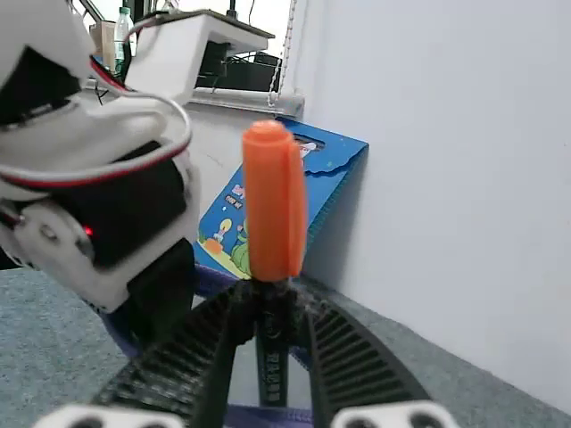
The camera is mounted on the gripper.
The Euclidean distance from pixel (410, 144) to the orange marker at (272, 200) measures 42 cm.
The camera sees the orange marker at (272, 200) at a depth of 11 cm.
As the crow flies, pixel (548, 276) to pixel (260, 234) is 39 cm.
